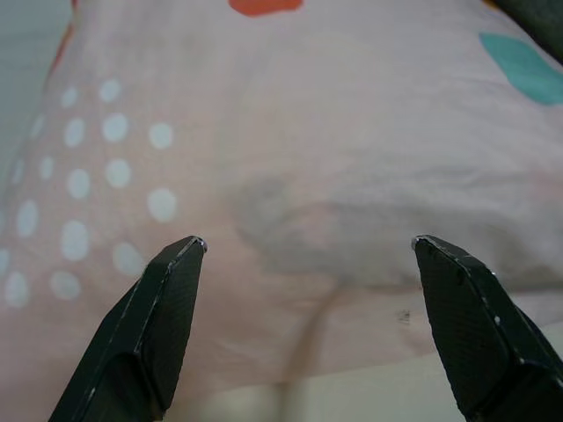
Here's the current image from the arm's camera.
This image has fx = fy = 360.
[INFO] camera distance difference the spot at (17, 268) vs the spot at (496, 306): 8.0 cm.
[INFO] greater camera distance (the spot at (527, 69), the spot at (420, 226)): The spot at (527, 69).
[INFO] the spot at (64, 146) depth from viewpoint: 16.1 cm.
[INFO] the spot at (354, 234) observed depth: 14.8 cm.
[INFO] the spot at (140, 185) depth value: 14.9 cm.
